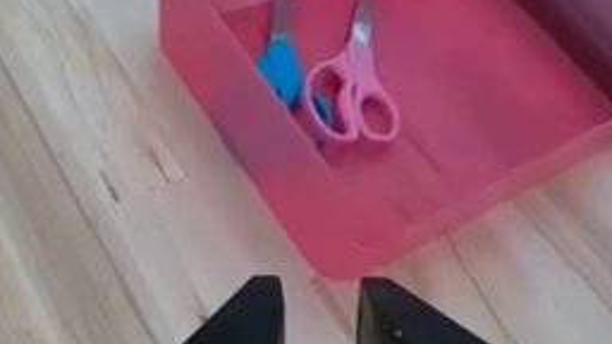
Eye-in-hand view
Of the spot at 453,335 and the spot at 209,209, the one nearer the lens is the spot at 453,335.
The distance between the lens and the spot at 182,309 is 332 millimeters.
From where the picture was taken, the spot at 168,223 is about 354 millimeters away.
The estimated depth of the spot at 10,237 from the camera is 324 millimeters.
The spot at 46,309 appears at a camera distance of 312 millimeters.
